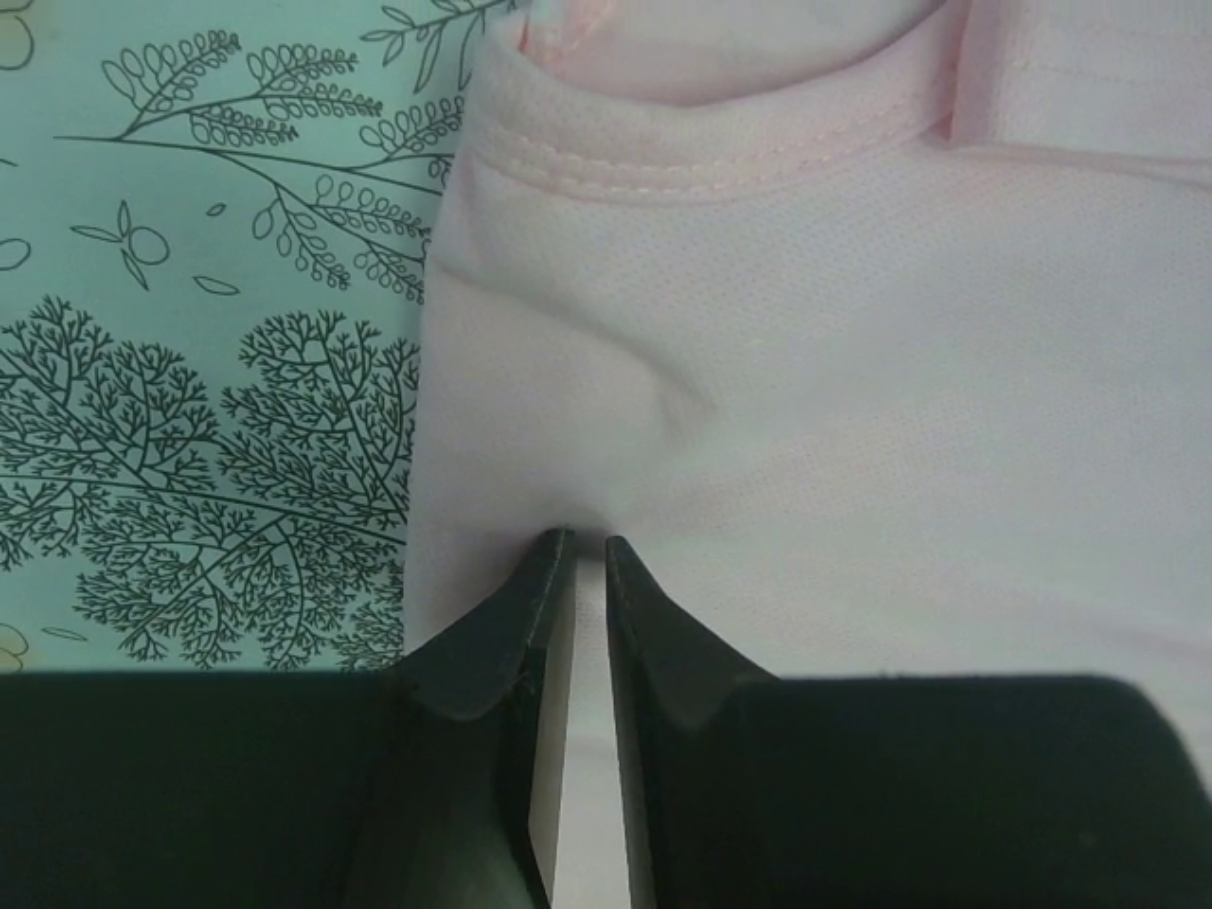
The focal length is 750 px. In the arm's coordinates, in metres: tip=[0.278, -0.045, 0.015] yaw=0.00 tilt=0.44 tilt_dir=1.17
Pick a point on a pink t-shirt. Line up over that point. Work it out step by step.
Pink t-shirt: pixel (822, 307)
Where the gripper would land: (581, 541)
Error right in the picture ~ 0.043 m
Error up in the picture ~ 0.048 m
Picture right, in the arm's axes = (cos(yaw), sin(yaw)) = (cos(0.00), sin(0.00)) = (1.000, 0.000)
Picture up, in the arm's axes = (-sin(yaw), cos(yaw)) = (0.000, 1.000)
Move = error right * picture right + error up * picture up = 0.043 * (1.000, 0.000) + 0.048 * (0.000, 1.000) = (0.043, 0.048) m
New position = tip + move = (0.278, -0.045) + (0.043, 0.048) = (0.321, 0.003) m
Distance to move = sqrt(0.043**2 + 0.048**2) = 0.064 m
Lined up already (within 0.02 m)? 0.064 >= 0.02, so no
